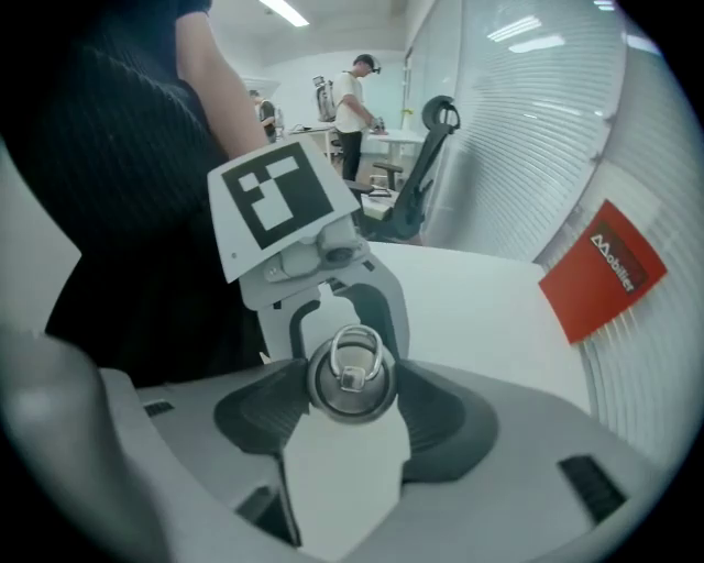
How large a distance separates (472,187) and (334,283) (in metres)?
0.971

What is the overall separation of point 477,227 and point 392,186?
736 millimetres

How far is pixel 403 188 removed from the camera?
29.65 inches

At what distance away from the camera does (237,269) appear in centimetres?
10.2

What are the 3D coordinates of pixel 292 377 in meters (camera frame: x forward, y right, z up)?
(0.077, -0.032, -0.052)

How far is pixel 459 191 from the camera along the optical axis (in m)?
0.832

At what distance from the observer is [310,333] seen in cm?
25.5

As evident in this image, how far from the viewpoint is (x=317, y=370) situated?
90 millimetres

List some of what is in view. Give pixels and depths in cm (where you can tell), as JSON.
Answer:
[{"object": "person", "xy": [354, 99]}, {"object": "lid", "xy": [352, 381], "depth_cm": 8.4}]

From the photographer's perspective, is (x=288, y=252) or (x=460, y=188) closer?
(x=288, y=252)

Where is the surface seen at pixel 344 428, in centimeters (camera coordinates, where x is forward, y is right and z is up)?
(16.7, -1.0, -18.7)

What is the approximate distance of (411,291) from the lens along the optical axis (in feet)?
0.971

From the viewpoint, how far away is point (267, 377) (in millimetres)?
59

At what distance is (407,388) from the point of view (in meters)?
0.077

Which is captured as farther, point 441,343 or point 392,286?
point 441,343

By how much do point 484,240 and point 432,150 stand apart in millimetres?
463

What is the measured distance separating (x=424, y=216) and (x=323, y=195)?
1.052m

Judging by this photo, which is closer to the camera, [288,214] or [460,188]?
[288,214]
